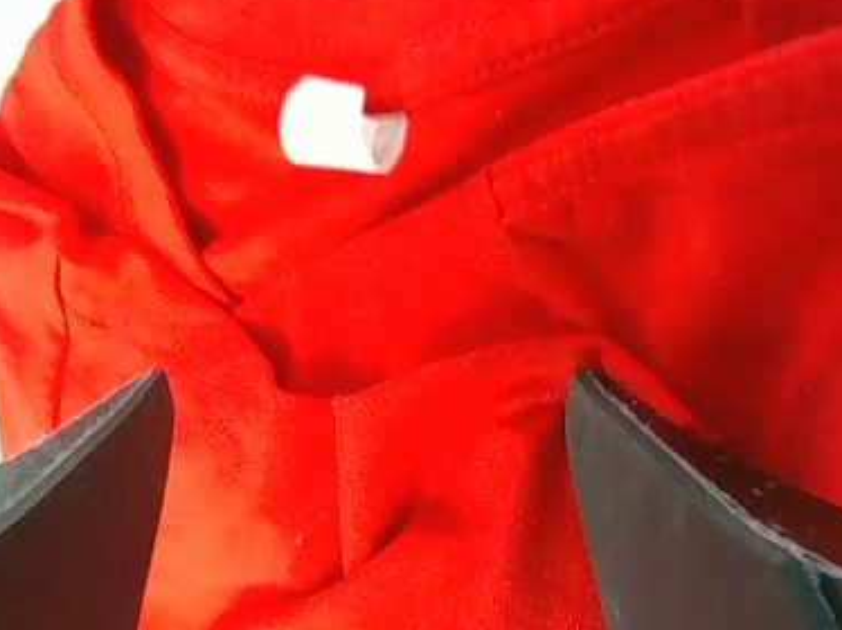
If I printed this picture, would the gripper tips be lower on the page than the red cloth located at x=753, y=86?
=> Yes.
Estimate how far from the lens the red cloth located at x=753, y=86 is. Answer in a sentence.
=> The red cloth located at x=753, y=86 lies at roughly 11.7 cm from the camera.
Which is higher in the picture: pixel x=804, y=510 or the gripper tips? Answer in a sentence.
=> The gripper tips are higher in the picture.
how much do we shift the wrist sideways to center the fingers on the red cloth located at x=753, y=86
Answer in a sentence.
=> For the fingers to line up with the red cloth located at x=753, y=86, the hand should shift 5.2 cm to the right.
